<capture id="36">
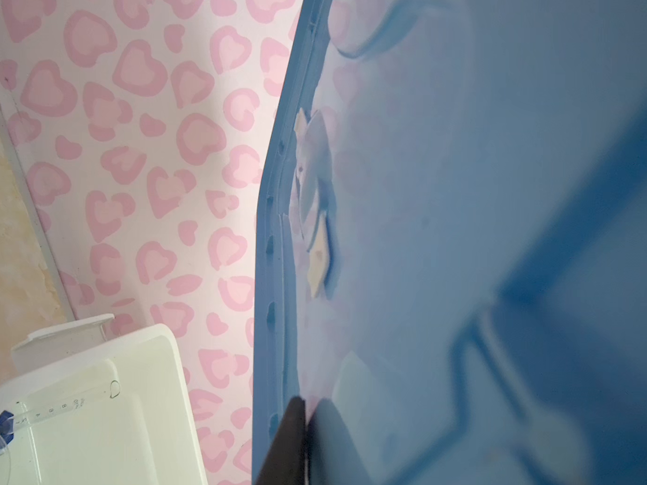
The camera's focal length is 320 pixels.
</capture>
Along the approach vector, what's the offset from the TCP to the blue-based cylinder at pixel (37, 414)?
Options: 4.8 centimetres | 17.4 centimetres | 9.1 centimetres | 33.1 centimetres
17.4 centimetres
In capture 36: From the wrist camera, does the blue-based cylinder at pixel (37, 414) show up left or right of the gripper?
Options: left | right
left
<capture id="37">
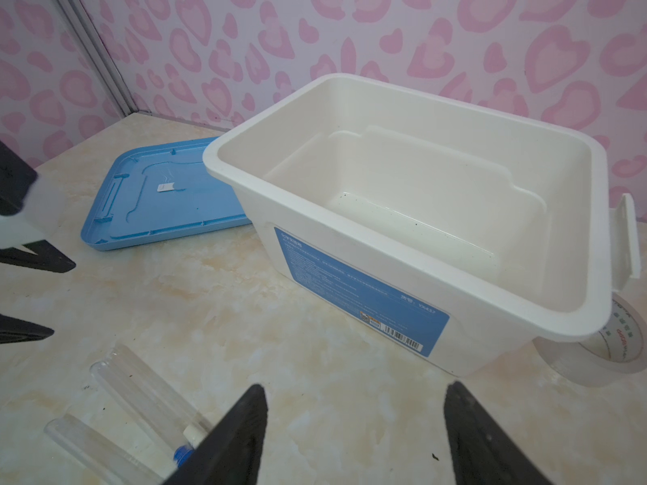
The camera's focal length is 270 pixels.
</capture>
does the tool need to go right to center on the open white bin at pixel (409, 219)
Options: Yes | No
Yes
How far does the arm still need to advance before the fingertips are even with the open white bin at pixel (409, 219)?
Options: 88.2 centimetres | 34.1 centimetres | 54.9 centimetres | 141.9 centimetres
34.1 centimetres
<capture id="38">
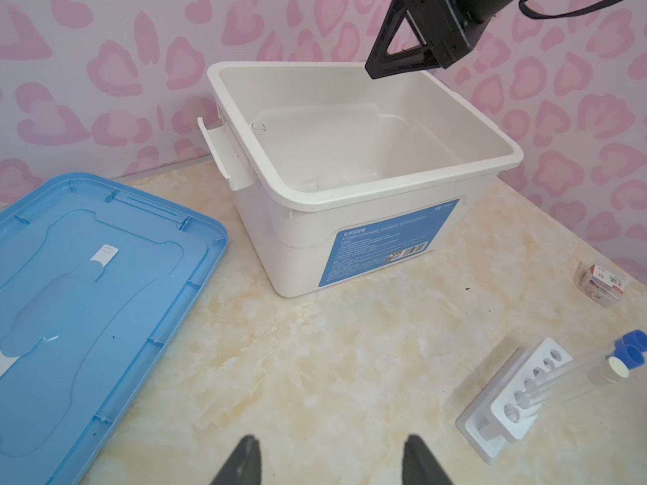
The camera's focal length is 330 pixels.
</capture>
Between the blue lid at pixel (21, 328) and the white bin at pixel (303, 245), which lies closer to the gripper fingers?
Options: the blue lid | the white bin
the white bin
